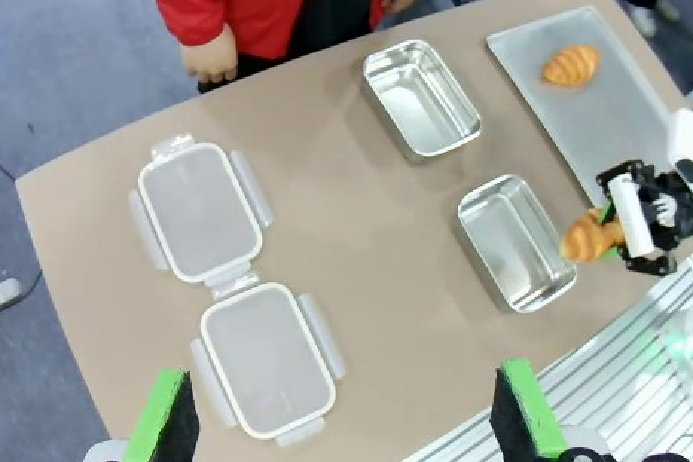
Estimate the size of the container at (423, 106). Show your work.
Real size ≈ 18.4 cm
Opposite edges: (386, 49), (451, 148)
Apparent size = √((451 - 386)² + (148 - 49)²) = 118 px
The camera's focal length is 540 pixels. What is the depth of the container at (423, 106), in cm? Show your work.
Depth = focal length · real size / apparent size = 540 · 18.4 / 118 = 84.2 cm
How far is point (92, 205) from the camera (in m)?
0.705
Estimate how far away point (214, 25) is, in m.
0.701
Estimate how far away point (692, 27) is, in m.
2.335
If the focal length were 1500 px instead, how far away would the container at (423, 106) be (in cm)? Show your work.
Depth = focal length · real size / apparent size = 1500 · 18.4 / 118 = 233.9 cm
